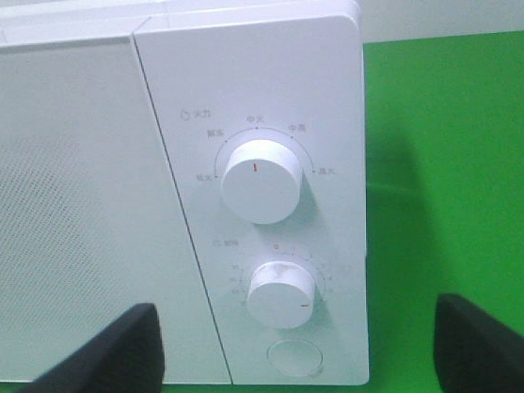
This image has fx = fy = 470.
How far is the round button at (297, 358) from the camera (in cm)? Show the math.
Real size ≈ 3.6 cm
Opposite edges: (267, 358), (323, 358)
Size in pixels = 323 − 267 = 56 px
Depth = focal length × real size ÷ size in pixels = 470 × 3.6 ÷ 56 = 30.2 cm
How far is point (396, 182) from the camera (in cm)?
54.1
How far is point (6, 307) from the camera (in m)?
0.286
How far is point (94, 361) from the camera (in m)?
0.095
